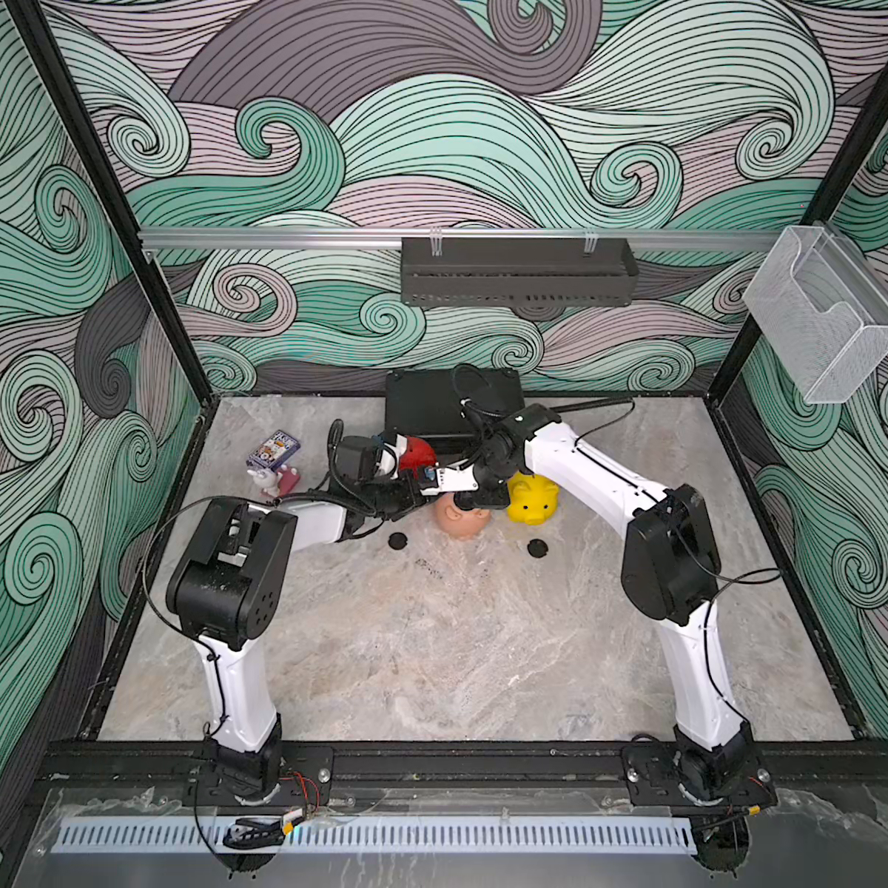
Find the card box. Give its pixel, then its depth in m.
(273, 453), 1.105 m
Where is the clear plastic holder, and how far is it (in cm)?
(806, 302), 84.1 cm
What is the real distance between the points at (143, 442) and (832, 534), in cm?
126.0
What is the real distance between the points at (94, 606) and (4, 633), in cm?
17.3
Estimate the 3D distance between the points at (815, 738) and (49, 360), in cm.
124.7
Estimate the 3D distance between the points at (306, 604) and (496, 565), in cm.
33.6
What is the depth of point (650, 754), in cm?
76.1
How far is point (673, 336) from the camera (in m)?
1.170
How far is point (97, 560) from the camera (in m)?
0.894
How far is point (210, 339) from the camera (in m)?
1.159
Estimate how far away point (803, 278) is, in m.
0.959
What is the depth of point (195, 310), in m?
1.117
